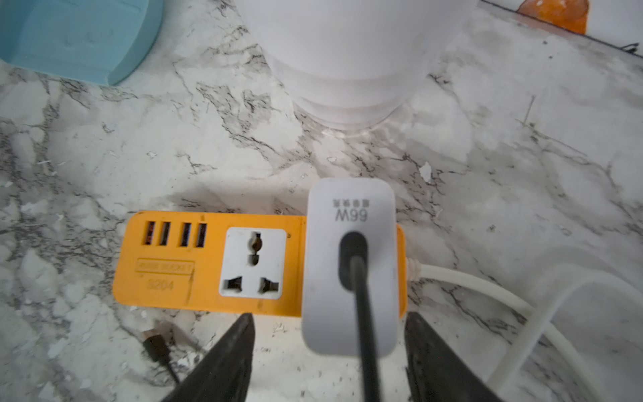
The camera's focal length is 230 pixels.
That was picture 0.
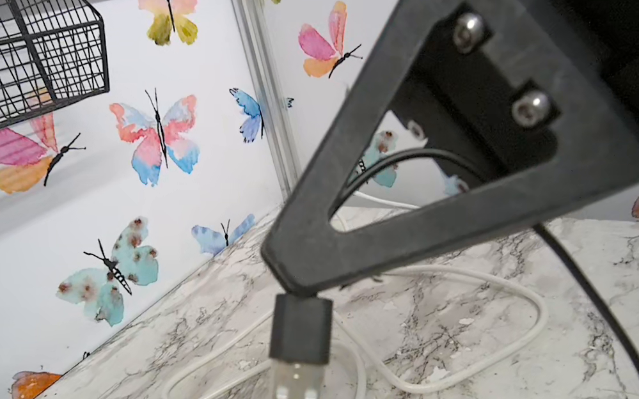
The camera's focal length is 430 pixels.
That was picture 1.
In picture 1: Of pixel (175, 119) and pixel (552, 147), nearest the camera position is pixel (552, 147).
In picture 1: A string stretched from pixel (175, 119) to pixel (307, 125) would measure two hundred twenty-nine millimetres.
